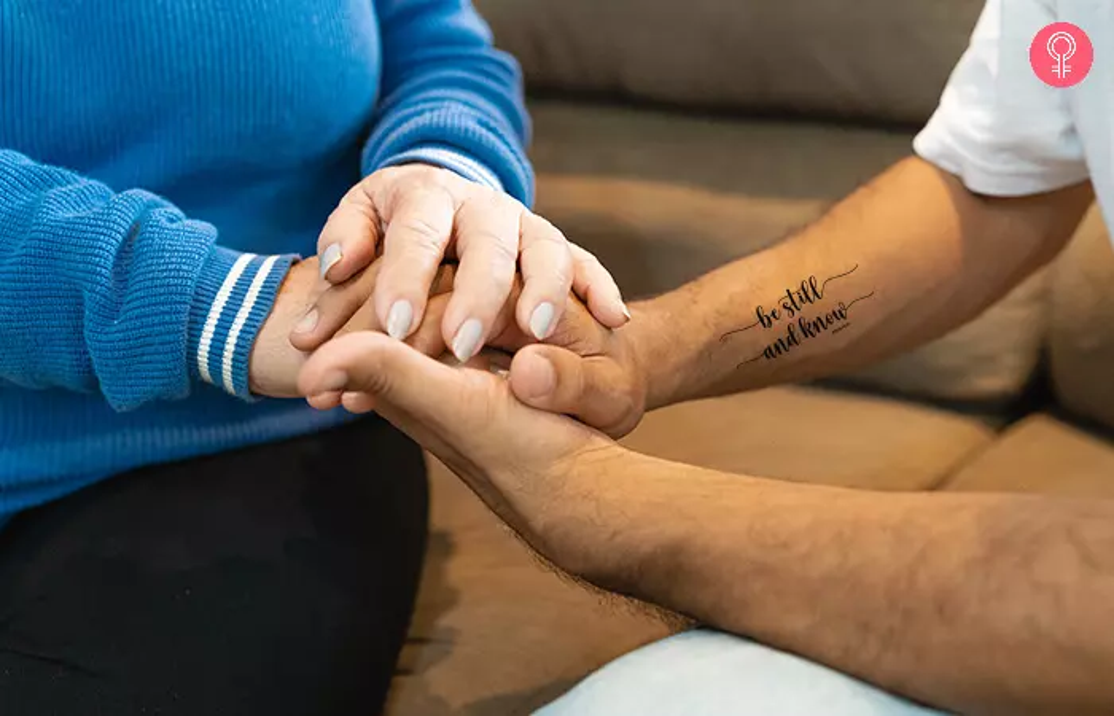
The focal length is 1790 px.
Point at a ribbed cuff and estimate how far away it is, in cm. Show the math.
Location: (231, 315)
Edges: (212, 384), (250, 253)
Span in pixels = √((250 − 212)² + (384 − 253)²) = 136 px
Physical span ≈ 8.0 cm
Distance from the camera = focal length × physical span / span in pixels = 1790 × 8.0 / 136 = 105.3 cm
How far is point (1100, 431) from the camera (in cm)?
143.4
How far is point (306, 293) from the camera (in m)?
1.07
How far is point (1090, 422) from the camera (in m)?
1.44
